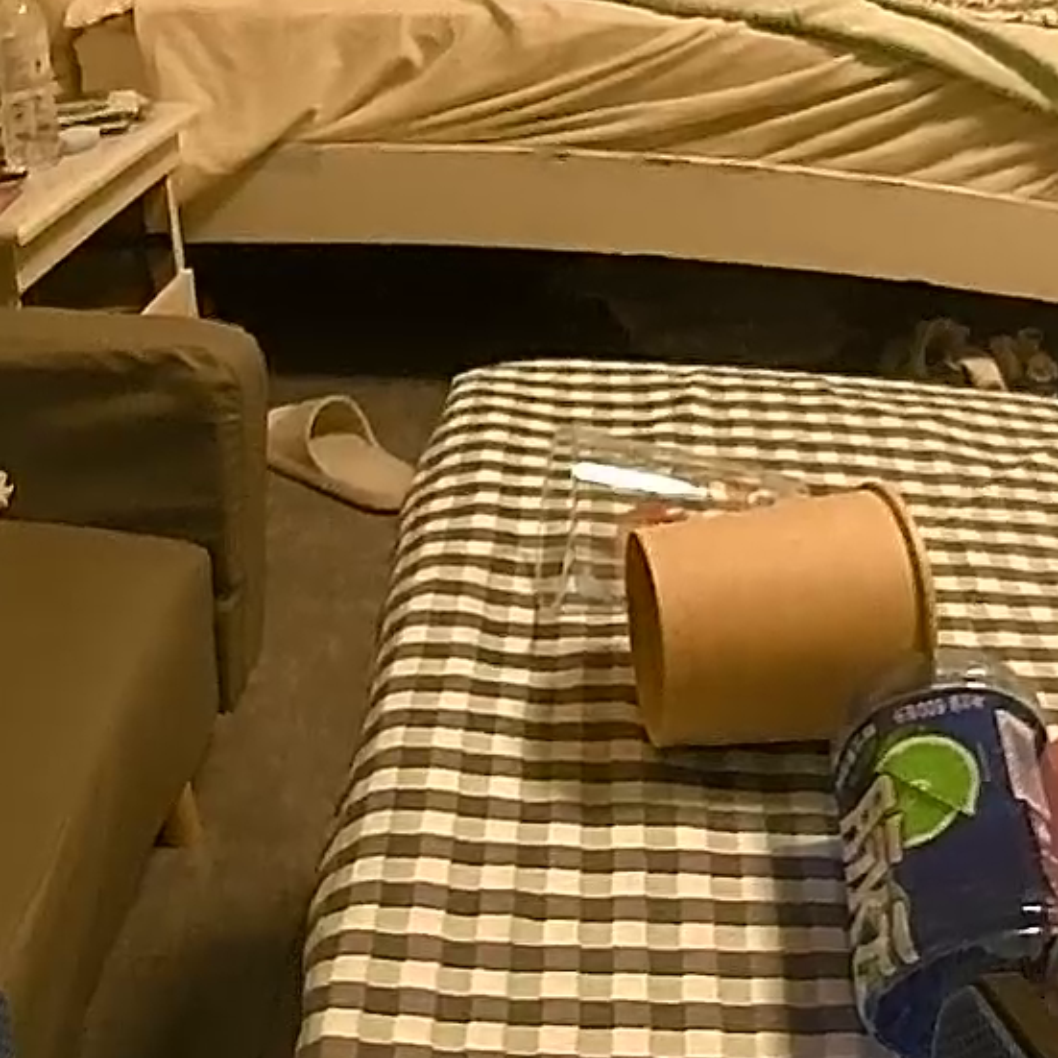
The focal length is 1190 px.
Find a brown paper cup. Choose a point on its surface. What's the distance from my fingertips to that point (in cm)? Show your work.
Where the fingertips would meet: pixel (467, 961), depth ≈ 13.1 cm
Brown paper cup: pixel (765, 615), depth ≈ 35.5 cm
Ahead = object depth - fingertip depth = 35.5 - 13.1 = 22.4 cm
Right of the fingertips ≈ 9.1 cm
Down from the fingertips ≈ -4.6 cm
Total distance = √(ahead² + right² + down²) = √(22.4² + 9.1² + (-4.6)²) = 24.6 cm
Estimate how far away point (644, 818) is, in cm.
37.7
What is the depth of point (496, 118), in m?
1.40
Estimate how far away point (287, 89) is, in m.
1.41
